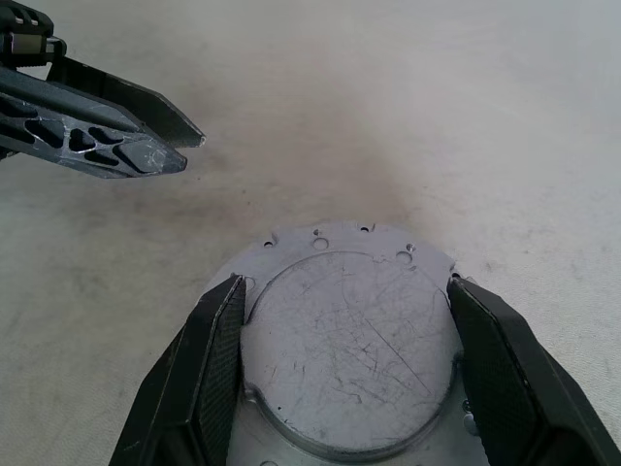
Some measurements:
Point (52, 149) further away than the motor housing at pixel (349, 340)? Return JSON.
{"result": true}
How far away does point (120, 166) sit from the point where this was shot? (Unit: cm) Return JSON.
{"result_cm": 12.6}
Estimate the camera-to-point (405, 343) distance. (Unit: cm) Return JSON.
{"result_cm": 9.2}
